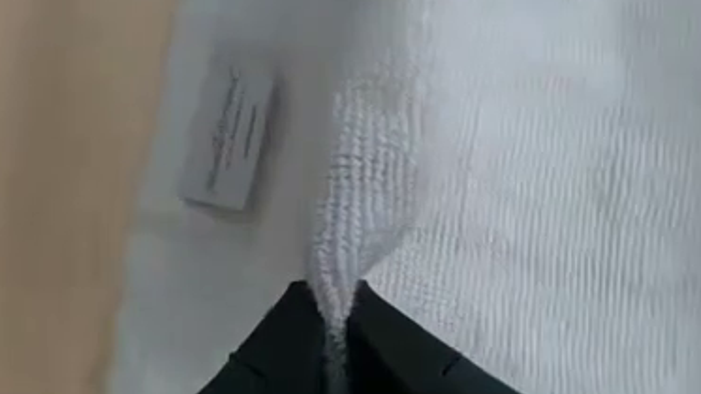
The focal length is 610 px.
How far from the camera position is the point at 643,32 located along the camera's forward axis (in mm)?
171

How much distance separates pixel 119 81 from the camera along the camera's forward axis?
16.7cm

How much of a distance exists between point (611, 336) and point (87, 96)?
154 mm

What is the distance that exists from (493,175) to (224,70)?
0.256ft

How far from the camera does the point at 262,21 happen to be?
0.559ft

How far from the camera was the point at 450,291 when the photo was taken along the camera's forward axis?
15.7 cm

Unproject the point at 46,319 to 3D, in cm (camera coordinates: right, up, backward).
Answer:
(-8.4, -3.4, -15.9)

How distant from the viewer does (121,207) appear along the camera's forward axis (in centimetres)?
16.3

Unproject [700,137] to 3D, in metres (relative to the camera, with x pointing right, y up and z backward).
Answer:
(0.089, 0.015, -0.168)

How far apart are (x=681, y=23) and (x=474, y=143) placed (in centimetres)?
6.3

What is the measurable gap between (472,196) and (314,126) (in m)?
0.045

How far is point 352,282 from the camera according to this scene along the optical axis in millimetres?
101

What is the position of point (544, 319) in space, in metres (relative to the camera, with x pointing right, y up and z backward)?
(0.048, -0.031, -0.159)

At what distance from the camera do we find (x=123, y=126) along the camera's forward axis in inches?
6.53

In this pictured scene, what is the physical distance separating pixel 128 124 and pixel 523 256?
0.112 meters

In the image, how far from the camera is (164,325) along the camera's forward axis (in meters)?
0.159

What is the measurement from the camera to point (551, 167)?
165 millimetres
